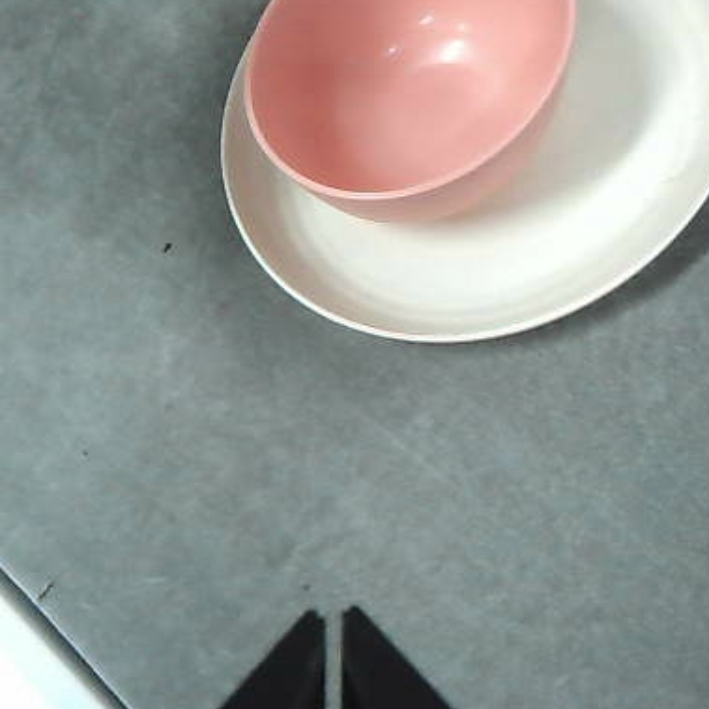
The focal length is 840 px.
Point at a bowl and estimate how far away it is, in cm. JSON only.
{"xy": [395, 100], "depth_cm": 35.9}
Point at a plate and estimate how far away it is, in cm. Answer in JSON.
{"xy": [640, 128], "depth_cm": 32.3}
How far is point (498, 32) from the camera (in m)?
0.341
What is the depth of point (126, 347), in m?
0.373
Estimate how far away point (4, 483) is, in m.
0.373
